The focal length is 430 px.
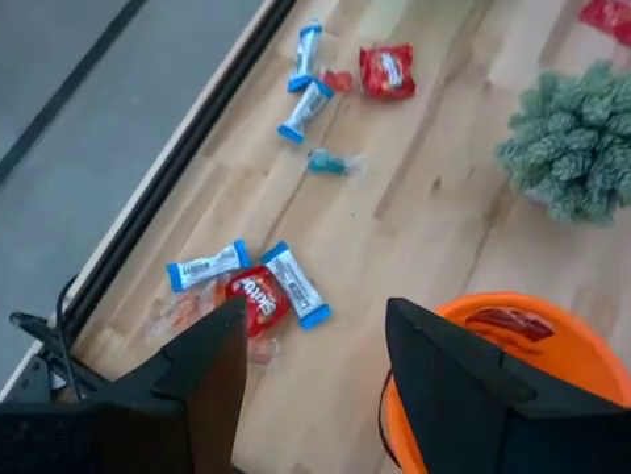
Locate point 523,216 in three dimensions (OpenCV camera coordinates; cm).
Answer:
(22.5, -2.2, 48.1)

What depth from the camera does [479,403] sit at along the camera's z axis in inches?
2.67

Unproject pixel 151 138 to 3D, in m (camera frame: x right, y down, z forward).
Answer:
(-0.590, -0.353, 1.492)

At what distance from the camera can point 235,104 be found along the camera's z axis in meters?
0.541

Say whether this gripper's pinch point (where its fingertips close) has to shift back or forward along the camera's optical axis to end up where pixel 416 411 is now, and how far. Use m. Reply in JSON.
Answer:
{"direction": "back", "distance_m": 0.021}

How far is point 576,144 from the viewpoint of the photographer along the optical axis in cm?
37.3

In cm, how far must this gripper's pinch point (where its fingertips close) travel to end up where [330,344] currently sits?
35.1

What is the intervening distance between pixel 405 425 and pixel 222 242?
28.0 cm

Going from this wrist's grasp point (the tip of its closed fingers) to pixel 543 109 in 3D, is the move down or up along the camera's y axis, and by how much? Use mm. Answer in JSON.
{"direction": "up", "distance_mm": 136}

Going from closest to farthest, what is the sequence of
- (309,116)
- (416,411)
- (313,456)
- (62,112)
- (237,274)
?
(416,411) → (313,456) → (237,274) → (309,116) → (62,112)

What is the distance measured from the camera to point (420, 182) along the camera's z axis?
19.63 inches

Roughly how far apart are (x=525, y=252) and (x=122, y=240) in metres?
0.447

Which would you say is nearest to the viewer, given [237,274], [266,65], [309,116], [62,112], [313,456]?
[313,456]

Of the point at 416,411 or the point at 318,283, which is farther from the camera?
the point at 318,283

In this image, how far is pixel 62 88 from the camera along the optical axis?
159.8cm

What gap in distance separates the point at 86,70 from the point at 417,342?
191.6 centimetres

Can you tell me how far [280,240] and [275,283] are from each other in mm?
54

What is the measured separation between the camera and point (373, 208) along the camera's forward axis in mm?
491

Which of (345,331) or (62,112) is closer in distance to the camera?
(345,331)

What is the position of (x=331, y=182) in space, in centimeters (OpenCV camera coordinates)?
(1.8, -6.4, 50.3)

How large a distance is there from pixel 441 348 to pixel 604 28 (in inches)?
24.85

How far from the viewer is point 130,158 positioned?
4.834 feet

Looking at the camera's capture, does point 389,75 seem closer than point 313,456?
No

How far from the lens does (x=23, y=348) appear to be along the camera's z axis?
1.287 meters

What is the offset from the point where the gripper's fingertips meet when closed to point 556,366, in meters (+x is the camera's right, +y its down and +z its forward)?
(0.195, 0.085, 0.251)

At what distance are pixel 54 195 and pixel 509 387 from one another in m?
1.700

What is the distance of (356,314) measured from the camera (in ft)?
1.498
